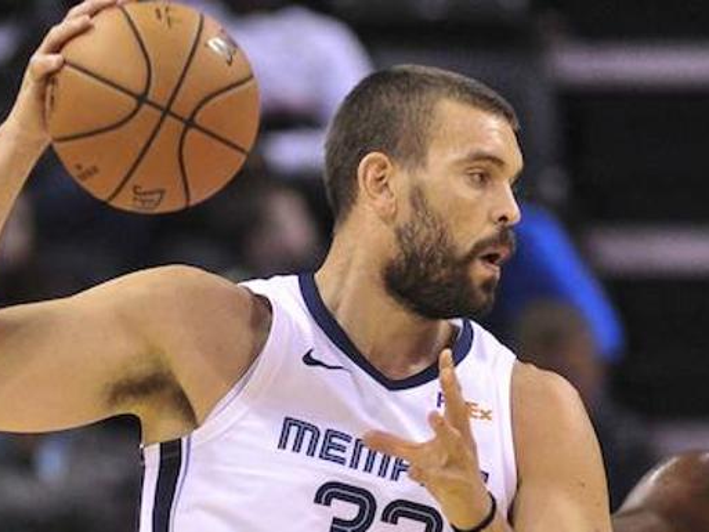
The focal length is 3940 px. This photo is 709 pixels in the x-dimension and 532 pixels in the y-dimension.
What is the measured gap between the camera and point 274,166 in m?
17.9

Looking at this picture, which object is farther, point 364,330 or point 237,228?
point 237,228

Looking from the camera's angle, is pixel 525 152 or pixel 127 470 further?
pixel 525 152

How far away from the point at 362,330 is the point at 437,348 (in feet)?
0.75

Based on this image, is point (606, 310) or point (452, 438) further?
point (606, 310)

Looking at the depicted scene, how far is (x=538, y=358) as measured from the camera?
1640cm

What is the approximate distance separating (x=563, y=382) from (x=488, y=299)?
507 mm

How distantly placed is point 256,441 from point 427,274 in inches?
23.1

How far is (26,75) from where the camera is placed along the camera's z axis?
8.73 metres

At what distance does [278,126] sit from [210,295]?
380 inches

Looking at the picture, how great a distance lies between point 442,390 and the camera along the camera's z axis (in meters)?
8.35

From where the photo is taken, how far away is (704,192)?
20.8m

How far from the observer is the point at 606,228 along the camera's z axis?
2076cm

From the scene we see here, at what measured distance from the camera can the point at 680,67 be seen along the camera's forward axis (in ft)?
69.5

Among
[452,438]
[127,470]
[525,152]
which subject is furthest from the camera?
[525,152]

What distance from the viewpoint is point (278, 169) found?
1803cm

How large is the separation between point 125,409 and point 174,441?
0.15 metres

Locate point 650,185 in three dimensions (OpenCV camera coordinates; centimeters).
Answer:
(157, -42, 2087)

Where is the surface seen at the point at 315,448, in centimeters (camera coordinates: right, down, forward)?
(-9, 41, 891)

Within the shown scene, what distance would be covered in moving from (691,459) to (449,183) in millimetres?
1557

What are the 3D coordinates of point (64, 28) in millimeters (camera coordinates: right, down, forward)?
(-650, -532, 8808)

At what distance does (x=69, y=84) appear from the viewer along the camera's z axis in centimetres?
871

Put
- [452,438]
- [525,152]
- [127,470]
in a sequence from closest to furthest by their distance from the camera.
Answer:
[452,438]
[127,470]
[525,152]
